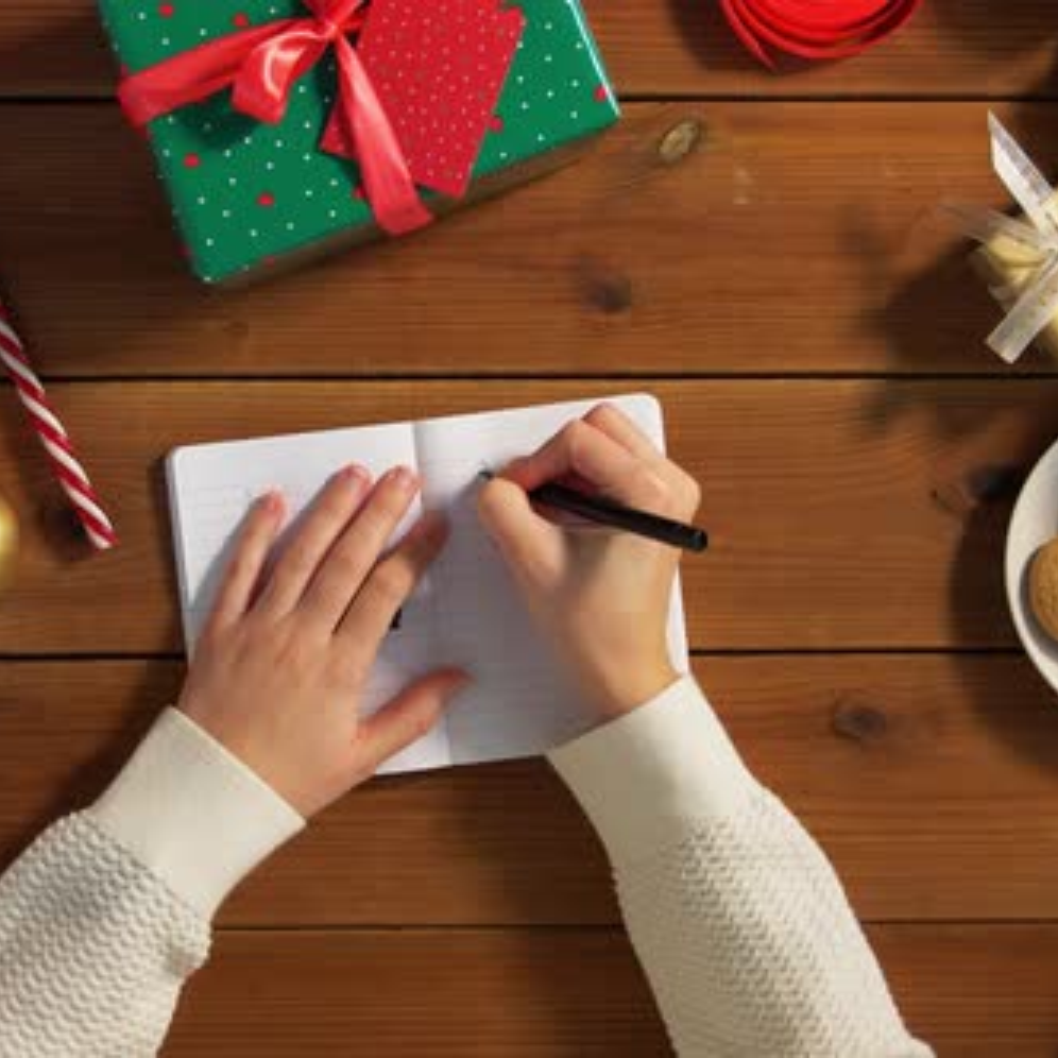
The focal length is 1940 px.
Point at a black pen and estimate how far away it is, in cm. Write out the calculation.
Position in the image: (616, 517)
Edge pixels: (479, 473), (709, 543)
Size in the image = √((709 − 479)² + (543 − 473)²) = 240 px
Actual size ≈ 10.6 cm
Depth = focal length × actual size / size in the image = 1940 × 10.6 / 240 = 85.7 cm
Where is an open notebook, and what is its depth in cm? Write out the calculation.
Position in the image: (447, 594)
Edge pixels: (186, 447), (683, 670)
Size in the image = √((683 − 186)² + (670 − 447)²) = 545 px
Actual size ≈ 25.8 cm
Depth = focal length × actual size / size in the image = 1940 × 25.8 / 545 = 91.8 cm
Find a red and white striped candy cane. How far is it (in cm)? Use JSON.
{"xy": [1, 342], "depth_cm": 89.9}
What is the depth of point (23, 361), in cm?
90.2
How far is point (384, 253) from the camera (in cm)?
92.3
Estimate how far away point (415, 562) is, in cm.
90.7
